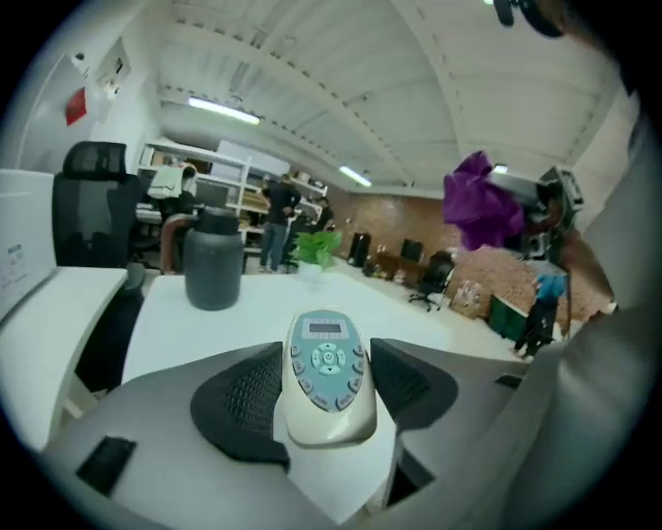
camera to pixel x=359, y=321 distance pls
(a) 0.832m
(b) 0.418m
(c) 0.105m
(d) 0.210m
(b)

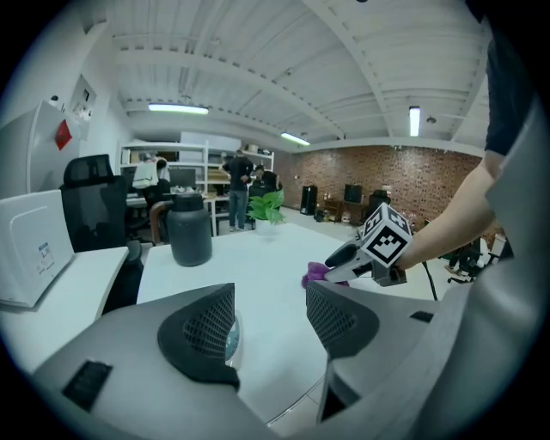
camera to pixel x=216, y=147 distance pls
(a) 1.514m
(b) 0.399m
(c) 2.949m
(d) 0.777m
(c)

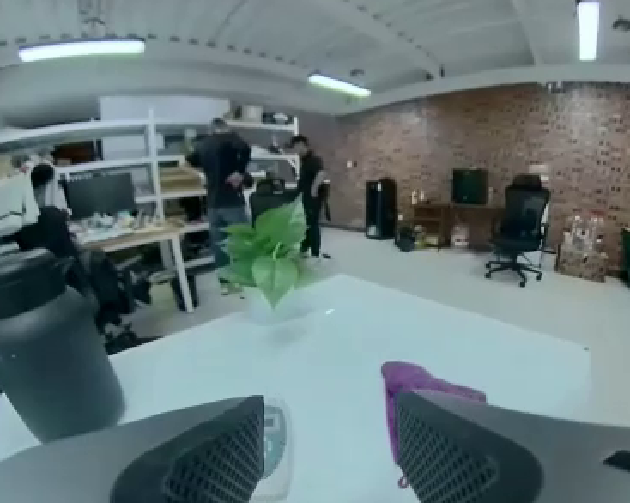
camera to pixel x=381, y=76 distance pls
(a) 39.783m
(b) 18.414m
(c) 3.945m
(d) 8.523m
(c)

